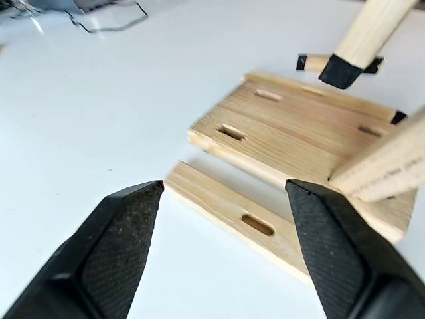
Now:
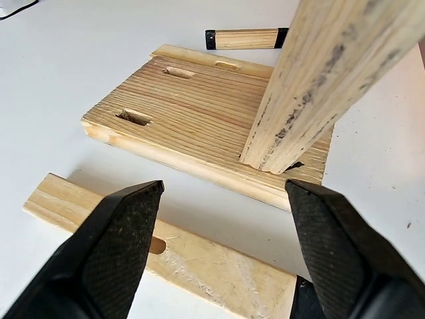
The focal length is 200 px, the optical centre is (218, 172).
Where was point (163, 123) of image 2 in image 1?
[255, 140]
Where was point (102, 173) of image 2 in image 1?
[203, 173]
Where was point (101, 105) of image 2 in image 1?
[204, 119]
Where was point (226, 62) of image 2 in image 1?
[312, 89]
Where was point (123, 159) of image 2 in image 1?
[219, 164]
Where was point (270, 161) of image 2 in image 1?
[362, 187]
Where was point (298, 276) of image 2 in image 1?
hidden
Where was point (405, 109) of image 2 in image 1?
out of view
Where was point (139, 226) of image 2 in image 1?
on the gripper
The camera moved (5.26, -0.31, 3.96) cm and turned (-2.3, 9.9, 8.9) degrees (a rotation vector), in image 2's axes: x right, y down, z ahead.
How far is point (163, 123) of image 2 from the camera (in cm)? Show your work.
Match in image 1: (255, 140)
Lens distortion: small
Without the rotation = (255, 140) rotated by (2.3, -9.9, -8.9) degrees = (214, 130)
Parallax in x = 214 - 163 = 51 px
Pixels from centre = 214 - 218 = -4 px
Depth = (focal length · move right - pixels from centre · move ahead) / parallax = (200 · 5.26 - (-4) · 3.96) / 51 = (1052 - (-15.84)) / 51 = 1067.84 / 51 = 20.9 cm
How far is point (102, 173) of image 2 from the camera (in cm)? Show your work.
Match in image 1: (203, 173)
Lens distortion: small
Without the rotation = (203, 173) rotated by (2.3, -9.9, -8.9) degrees = (167, 170)
Parallax in x = 167 - 102 = 65 px
Pixels from centre = 167 - 218 = -51 px
Depth = (focal length · move right - pixels from centre · move ahead) / parallax = (200 · 5.26 - (-51) · 3.96) / 65 = (1052 - (-201.96)) / 65 = 1253.96 / 65 = 19.3 cm
